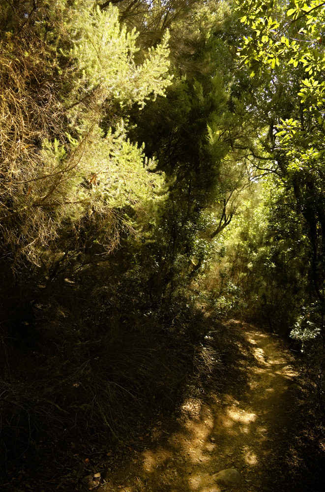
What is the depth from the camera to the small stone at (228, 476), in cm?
370.5
